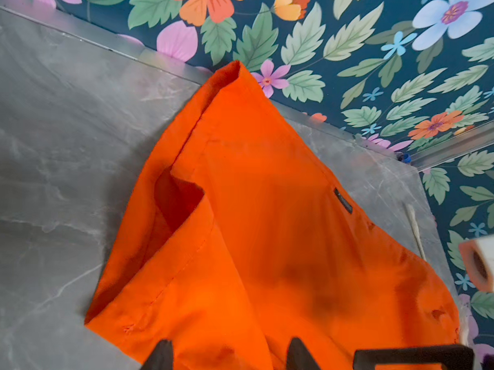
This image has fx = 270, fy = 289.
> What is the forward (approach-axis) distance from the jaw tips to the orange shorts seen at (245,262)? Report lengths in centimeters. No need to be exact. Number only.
14
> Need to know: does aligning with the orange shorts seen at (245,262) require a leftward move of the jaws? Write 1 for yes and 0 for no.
0
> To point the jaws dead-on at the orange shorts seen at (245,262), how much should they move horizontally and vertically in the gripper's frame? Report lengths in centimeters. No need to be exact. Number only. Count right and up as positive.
[2, -8]
